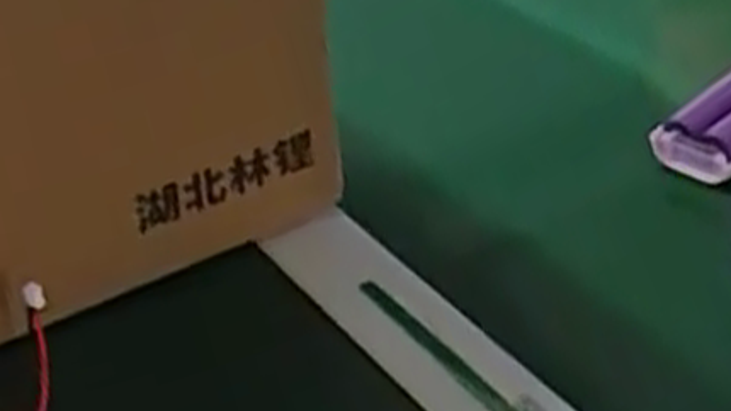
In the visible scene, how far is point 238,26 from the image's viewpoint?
535 mm

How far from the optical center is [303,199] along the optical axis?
548 mm

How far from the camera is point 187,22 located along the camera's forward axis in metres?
0.517

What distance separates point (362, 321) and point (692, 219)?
6.43 inches

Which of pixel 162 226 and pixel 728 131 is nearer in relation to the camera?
pixel 162 226

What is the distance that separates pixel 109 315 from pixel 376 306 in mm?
103

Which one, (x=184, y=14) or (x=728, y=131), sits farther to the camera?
(x=728, y=131)

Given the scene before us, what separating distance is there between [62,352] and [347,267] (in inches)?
4.57

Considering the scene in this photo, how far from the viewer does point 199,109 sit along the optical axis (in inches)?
22.67

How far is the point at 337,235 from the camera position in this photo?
1.793ft

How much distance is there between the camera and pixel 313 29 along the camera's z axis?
561 millimetres

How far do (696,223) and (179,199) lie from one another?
0.741 feet

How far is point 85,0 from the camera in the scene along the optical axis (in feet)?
1.555

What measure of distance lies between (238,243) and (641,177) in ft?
0.605

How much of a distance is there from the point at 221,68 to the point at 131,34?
0.187 feet

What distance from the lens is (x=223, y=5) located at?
1.704 ft

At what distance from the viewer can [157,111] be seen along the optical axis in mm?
562

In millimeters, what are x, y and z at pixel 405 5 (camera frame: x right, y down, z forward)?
(30, -151, 986)

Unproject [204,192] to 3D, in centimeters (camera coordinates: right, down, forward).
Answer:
(-6.3, -0.5, 51.3)

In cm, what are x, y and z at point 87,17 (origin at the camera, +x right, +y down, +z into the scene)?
(-10.3, -7.0, 48.4)
